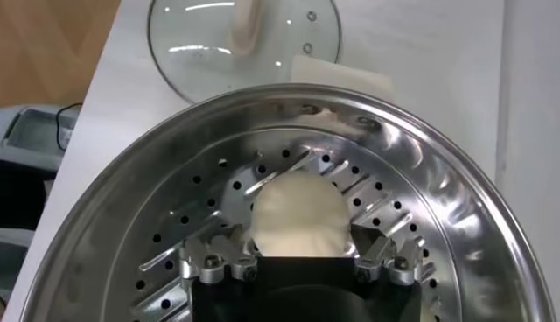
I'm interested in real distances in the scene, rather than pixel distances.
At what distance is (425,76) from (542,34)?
18.1cm

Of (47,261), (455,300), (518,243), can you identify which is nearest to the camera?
(47,261)

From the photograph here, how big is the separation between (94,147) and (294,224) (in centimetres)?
31.2

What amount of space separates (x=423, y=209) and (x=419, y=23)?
360 millimetres

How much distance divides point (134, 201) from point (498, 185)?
1.551 feet

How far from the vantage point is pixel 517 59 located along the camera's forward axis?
17.70 inches

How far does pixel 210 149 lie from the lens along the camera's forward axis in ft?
0.785

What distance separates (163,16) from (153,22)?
17 millimetres

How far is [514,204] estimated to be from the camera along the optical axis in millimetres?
400

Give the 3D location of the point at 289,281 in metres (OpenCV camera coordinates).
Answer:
(0.003, 0.061, 0.147)

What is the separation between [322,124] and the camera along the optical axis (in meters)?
0.240

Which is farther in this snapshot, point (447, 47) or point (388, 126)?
point (447, 47)

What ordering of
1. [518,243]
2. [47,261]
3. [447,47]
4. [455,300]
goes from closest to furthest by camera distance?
1. [47,261]
2. [518,243]
3. [455,300]
4. [447,47]

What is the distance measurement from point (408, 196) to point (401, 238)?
0.035 metres

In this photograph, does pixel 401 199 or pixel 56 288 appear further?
pixel 401 199

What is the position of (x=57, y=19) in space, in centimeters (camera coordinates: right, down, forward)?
(-94.9, -59.8, 119.4)

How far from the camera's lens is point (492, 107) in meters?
0.442

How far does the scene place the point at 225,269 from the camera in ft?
0.497

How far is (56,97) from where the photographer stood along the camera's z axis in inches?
44.16

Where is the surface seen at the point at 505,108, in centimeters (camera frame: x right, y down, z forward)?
(34.4, -8.4, 44.0)

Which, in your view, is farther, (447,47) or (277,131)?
(447,47)

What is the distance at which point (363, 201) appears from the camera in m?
0.242

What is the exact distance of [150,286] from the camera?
0.221 metres
